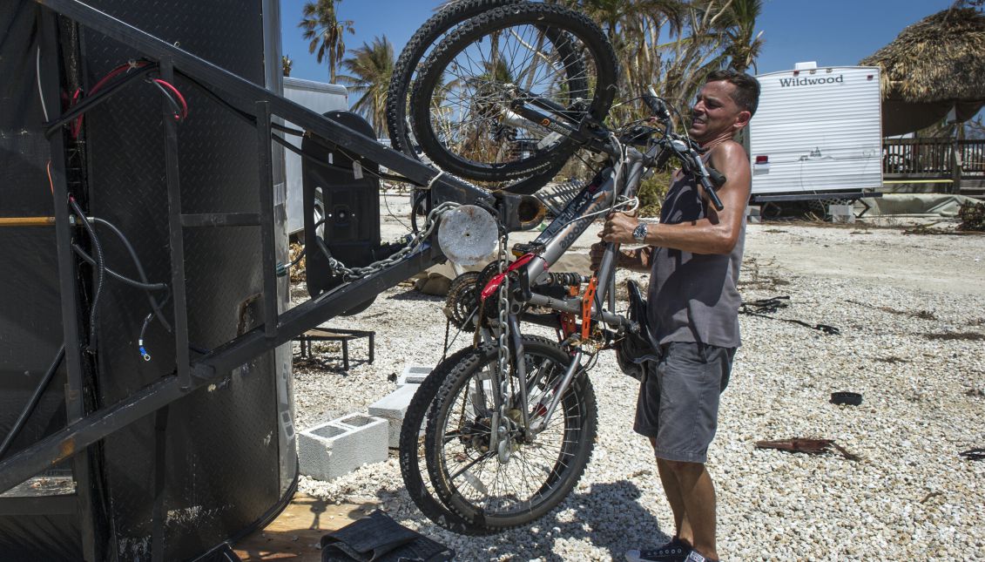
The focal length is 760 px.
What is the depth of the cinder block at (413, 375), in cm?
563.3
